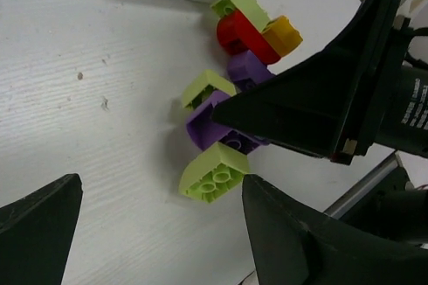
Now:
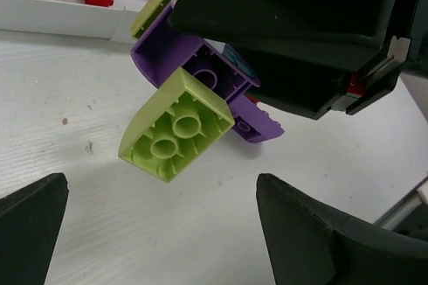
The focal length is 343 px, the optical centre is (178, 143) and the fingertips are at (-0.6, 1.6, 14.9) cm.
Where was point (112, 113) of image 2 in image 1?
[126, 68]
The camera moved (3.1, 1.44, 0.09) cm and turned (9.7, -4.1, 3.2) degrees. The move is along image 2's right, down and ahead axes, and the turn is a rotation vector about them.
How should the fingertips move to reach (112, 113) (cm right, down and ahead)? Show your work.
Same point in image 1: (126, 68)
Lens distortion: small
Without the rotation = (126, 68) rotated by (-9.7, 4.1, -3.2) degrees = (149, 130)
Shift in x = 149 - 112 = 37 px
Pixels from centre = 149 - 178 = -29 px
Depth = (focal length * move right - pixels from centre * move ahead) / shift = (343 * 3.1 - (-29) * 0.09) / 37 = (1063.3 - (-2.61)) / 37 = 1065.91 / 37 = 28.8 cm
Right of the camera = (x - centre x) * depth / focal length = (112 - 178) * 28.8 / 343 = -5.5 cm
Down from the camera = (y - centre y) * depth / focal length = (113 - 143) * 28.8 / 343 = -2.5 cm
Offset = (right, down, depth) - fingertips = (-5.5, -2.5, 28.8) - (-0.6, 1.6, 14.9) = (-4.9, -4.1, 13.9) cm
Would closing now pinch that exact spot? no
